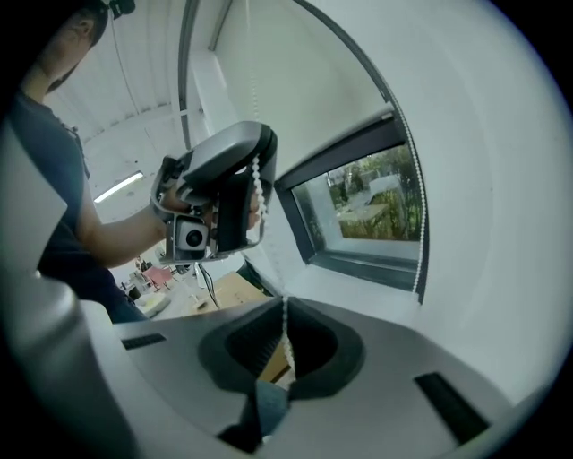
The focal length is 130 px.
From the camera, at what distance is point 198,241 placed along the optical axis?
0.435ft

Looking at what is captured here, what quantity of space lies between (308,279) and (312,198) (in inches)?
23.41

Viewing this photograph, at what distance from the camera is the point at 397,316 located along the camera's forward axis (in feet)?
1.219

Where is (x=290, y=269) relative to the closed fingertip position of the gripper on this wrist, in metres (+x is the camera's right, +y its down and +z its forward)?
(0.022, 0.214, 0.815)

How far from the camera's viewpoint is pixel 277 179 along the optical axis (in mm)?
856

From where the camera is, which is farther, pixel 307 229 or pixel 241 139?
pixel 307 229

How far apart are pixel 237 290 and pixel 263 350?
0.848m

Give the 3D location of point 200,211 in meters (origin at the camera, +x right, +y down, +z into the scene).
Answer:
(-0.107, -0.024, 0.147)

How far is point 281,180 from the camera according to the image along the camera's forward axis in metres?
0.835

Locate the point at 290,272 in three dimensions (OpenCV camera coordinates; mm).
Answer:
(15, 293, 921)

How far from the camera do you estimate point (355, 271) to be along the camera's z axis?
68.3 centimetres

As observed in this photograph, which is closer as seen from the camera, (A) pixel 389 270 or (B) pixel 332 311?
(B) pixel 332 311

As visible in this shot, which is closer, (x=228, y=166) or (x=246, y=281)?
(x=228, y=166)

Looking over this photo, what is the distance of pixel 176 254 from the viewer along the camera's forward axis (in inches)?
4.70

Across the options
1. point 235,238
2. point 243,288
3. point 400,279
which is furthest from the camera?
point 243,288

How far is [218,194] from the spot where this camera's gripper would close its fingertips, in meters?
0.123

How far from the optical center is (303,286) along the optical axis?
80.2 centimetres

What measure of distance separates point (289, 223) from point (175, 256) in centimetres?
81.4

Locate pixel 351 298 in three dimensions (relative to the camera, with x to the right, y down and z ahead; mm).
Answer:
(296, 318, 562)

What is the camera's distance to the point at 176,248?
0.391 ft

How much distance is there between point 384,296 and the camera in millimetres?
482

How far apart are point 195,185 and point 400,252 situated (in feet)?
2.916

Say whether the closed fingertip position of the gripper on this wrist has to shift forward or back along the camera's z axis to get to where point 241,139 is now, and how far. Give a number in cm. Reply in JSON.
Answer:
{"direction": "back", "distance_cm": 2.9}

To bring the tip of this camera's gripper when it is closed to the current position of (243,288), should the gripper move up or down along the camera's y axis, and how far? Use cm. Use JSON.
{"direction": "down", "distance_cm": 31.4}

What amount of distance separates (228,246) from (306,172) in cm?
61.2

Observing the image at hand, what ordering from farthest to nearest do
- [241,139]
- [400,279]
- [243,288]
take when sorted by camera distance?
[243,288]
[400,279]
[241,139]

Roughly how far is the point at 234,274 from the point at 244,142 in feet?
3.697
